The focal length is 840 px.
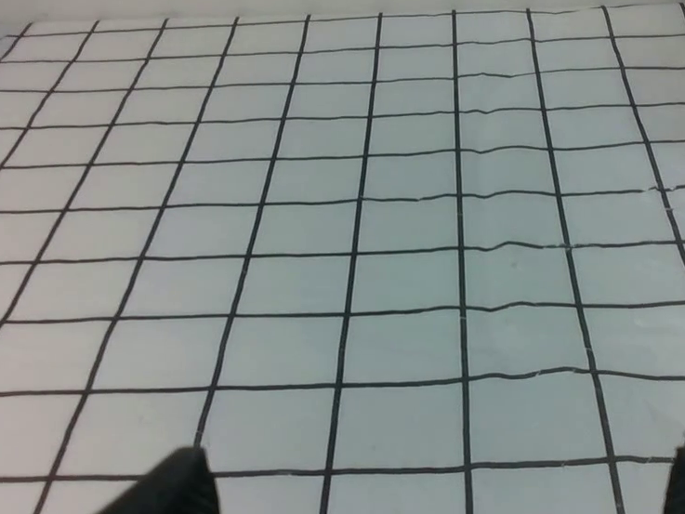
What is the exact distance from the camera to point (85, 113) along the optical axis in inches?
19.44

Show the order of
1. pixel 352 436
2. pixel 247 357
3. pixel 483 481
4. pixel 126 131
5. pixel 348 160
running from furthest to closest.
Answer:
pixel 126 131 → pixel 348 160 → pixel 247 357 → pixel 352 436 → pixel 483 481

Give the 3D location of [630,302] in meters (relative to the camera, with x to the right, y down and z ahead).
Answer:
(0.116, 0.018, 0.328)

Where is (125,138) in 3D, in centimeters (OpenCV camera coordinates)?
(-11.5, -6.3, 46.8)

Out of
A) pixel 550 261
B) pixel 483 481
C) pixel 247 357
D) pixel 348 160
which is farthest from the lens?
pixel 348 160

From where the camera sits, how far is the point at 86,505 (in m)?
0.284

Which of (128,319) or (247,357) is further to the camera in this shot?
(128,319)

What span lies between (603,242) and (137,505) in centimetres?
29.7

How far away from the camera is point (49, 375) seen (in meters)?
0.334

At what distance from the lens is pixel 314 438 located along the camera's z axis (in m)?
0.294

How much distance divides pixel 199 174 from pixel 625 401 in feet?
0.800

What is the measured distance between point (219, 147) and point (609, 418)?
0.256 metres

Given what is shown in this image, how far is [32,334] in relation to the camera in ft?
1.160

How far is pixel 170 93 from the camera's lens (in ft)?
1.655

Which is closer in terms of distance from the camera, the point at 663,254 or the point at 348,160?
the point at 663,254

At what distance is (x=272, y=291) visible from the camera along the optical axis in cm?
35.8

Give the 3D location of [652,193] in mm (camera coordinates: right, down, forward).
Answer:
(144, -30, 382)

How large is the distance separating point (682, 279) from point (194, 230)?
0.218 meters

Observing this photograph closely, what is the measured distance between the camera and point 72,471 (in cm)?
29.5

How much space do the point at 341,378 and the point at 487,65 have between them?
10.05 inches

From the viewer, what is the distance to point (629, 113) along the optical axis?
438 millimetres

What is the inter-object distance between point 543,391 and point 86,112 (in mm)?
319
